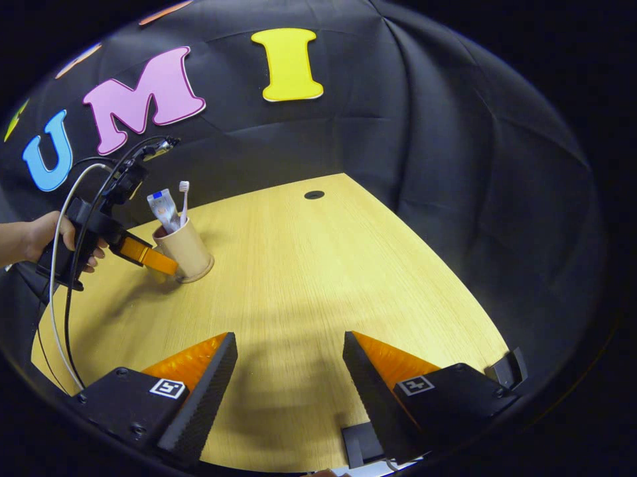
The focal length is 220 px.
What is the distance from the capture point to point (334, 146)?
0.588 metres

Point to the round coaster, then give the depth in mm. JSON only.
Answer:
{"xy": [204, 272], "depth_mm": 346}

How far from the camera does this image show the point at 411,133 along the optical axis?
1.824ft

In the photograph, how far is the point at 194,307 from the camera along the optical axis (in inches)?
11.07

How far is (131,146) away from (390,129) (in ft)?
2.593

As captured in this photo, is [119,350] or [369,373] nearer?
[369,373]

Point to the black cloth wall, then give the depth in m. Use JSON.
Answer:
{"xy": [419, 132], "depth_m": 0.533}

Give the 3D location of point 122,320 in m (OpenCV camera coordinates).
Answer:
(-0.363, 0.180, 0.244)

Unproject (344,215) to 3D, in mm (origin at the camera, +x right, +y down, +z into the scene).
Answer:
(56, -56, 456)

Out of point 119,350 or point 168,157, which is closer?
point 119,350

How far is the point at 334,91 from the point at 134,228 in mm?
860

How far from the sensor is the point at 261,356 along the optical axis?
0.696ft

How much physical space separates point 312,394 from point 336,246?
27.0cm

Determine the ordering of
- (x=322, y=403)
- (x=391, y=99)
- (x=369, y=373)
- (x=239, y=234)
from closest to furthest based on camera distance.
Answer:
(x=369, y=373)
(x=322, y=403)
(x=239, y=234)
(x=391, y=99)

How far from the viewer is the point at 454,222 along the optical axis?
23.07 inches

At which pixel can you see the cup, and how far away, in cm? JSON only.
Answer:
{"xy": [188, 250], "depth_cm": 31.9}

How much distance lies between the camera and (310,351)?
21.6 centimetres

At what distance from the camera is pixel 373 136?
0.580 m

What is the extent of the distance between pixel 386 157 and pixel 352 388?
27.07 inches

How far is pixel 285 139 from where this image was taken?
0.539 meters
